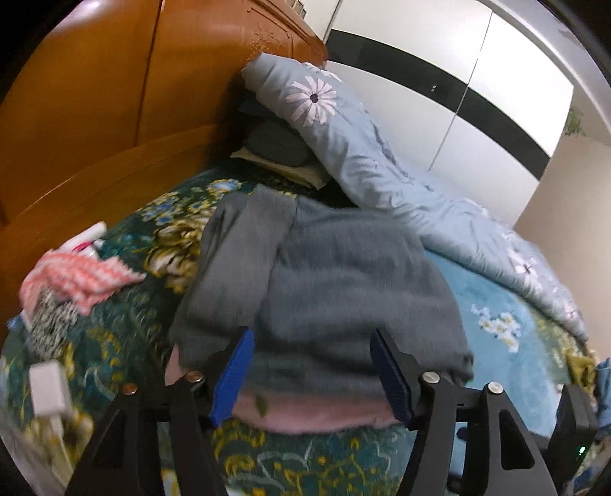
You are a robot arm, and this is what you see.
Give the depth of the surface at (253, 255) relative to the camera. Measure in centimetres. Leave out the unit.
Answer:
17.1
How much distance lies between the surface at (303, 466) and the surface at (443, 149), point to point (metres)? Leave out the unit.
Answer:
1.956
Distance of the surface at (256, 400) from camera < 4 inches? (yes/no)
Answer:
No.
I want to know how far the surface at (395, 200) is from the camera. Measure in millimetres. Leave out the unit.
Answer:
538
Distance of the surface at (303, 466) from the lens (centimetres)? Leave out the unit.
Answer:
16.8
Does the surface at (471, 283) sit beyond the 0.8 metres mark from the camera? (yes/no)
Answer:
No.
